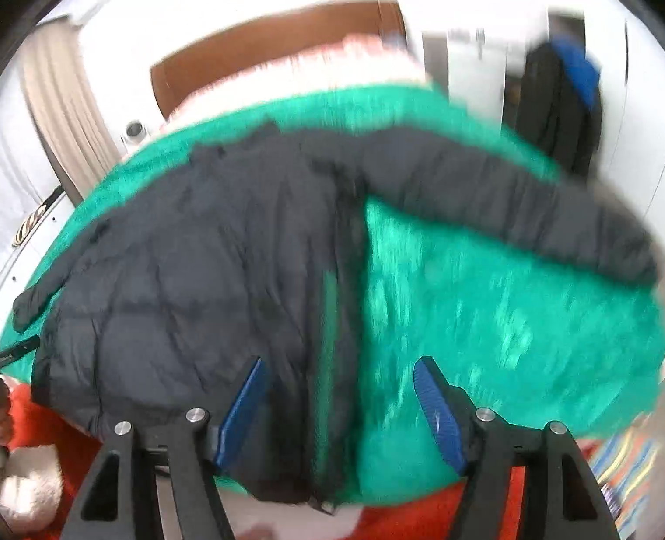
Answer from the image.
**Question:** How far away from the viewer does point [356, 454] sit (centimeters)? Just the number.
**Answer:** 13.6

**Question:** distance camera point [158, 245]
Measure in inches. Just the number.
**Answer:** 10.2

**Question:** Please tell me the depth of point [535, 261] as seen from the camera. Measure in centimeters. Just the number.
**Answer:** 19.3

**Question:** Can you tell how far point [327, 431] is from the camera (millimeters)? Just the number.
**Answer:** 136

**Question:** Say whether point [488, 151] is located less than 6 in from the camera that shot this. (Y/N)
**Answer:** N.

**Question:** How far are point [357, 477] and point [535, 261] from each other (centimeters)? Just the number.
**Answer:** 22.8

